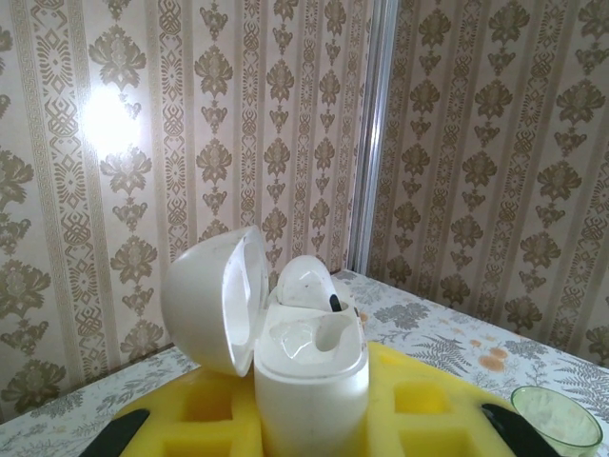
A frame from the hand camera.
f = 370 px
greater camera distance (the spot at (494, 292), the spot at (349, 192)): the spot at (349, 192)
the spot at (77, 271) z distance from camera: 48.3 centimeters
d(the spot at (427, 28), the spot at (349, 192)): 39.0 centimeters
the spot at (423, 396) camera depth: 6.9 centimeters
